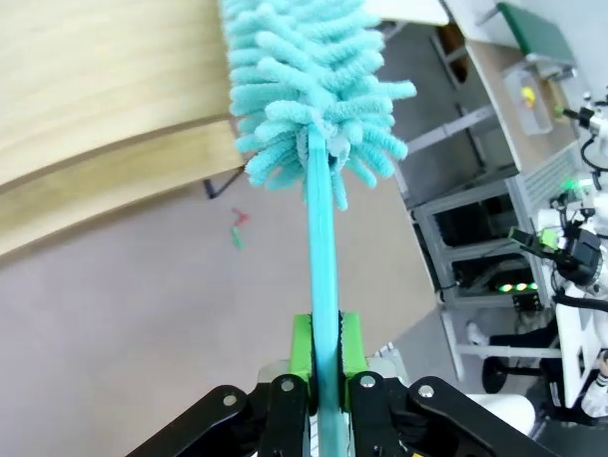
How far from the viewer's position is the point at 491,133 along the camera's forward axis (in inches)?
105.56

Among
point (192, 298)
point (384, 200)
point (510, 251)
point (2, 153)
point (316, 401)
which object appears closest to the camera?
point (316, 401)

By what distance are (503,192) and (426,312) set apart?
102.2 cm

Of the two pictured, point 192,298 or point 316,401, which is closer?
point 316,401

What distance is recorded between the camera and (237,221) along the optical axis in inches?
22.92

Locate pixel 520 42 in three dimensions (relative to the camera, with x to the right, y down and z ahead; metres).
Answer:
(0.920, -0.795, 1.203)

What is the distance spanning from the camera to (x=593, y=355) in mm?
1540

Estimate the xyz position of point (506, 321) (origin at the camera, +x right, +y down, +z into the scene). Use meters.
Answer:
(1.543, 0.700, 2.397)

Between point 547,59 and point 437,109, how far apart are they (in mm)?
1231

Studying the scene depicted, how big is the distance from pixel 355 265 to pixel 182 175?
1.304 feet

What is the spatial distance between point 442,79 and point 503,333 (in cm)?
207.2

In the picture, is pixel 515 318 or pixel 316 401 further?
pixel 515 318

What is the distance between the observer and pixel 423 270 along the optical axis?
30.22 inches

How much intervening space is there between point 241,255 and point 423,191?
1.955 meters

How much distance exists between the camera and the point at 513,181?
4.619ft

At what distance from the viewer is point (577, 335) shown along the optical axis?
143.0 centimetres

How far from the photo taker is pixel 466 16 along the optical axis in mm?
1351

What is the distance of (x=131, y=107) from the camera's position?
200 millimetres

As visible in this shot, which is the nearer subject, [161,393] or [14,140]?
[14,140]

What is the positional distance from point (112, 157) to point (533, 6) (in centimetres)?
342.2

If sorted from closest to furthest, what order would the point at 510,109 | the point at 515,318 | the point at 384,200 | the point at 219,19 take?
the point at 219,19
the point at 384,200
the point at 510,109
the point at 515,318

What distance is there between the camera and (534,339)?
1730mm

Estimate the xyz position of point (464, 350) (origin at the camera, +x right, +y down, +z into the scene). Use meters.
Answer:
(0.977, 0.736, 1.965)
